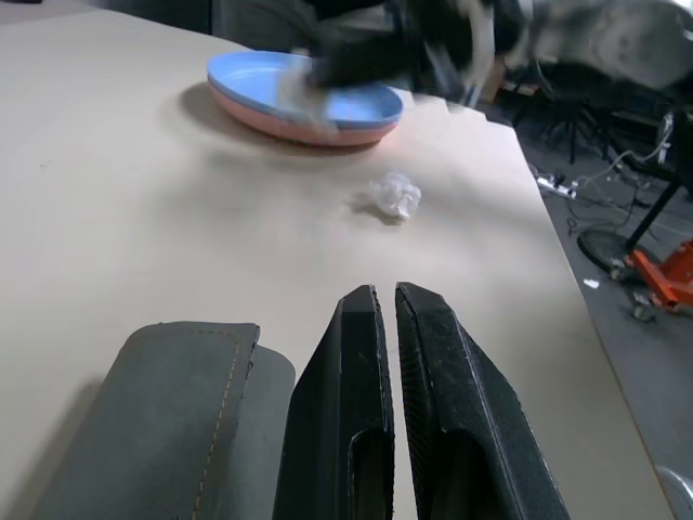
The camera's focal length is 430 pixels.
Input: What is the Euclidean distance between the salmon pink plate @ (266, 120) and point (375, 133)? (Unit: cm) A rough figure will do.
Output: It's about 10cm.
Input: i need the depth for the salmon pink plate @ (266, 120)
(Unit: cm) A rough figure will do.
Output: Somewhere near 35cm.
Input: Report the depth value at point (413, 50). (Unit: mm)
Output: Looks like 249mm.
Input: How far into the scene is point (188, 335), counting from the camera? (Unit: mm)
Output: Point (188, 335) sits about 147mm away.
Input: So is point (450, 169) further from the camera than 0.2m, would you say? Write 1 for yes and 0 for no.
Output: 1
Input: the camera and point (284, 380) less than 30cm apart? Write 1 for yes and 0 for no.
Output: 1
